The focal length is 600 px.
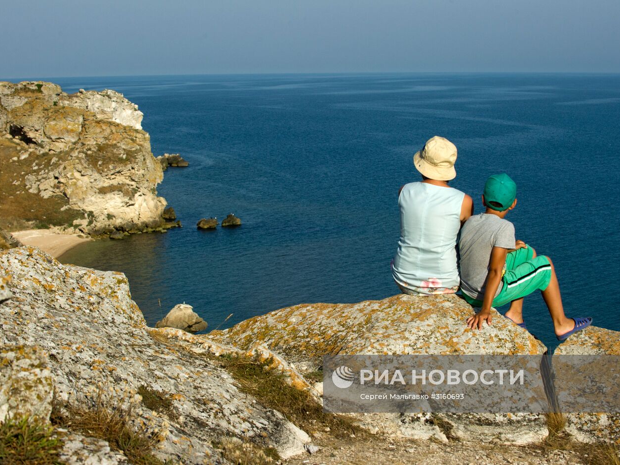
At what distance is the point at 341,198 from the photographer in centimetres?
7774

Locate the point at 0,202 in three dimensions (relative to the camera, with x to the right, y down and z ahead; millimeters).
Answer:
(-33535, -3254, 65927)

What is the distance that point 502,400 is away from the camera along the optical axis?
6.18 meters

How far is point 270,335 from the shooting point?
808 cm

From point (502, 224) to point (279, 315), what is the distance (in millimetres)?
3517

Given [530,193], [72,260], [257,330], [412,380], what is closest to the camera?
[412,380]

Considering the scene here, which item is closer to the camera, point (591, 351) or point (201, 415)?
point (201, 415)

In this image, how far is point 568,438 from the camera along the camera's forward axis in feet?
19.5

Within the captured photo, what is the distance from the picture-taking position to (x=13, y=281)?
21.3 feet

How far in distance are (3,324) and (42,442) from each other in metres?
1.93

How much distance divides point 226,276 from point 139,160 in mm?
23356

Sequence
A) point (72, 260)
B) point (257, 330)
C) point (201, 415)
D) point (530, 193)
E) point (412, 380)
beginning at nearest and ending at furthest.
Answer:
point (201, 415)
point (412, 380)
point (257, 330)
point (72, 260)
point (530, 193)

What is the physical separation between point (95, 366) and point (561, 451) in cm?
439

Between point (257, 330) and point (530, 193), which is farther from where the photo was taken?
point (530, 193)

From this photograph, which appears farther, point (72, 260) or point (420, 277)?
point (72, 260)

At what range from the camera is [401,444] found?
567 centimetres

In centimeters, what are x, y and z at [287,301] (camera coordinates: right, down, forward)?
(-172, 527, 4614)

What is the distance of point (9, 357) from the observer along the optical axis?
4230mm

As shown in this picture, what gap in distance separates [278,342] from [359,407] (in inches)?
78.1

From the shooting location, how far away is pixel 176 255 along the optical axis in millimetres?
59861

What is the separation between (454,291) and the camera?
7268mm

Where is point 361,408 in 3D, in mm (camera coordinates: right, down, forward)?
(532, 1797, 6146)

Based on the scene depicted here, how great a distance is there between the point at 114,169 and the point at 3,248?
73.1ft
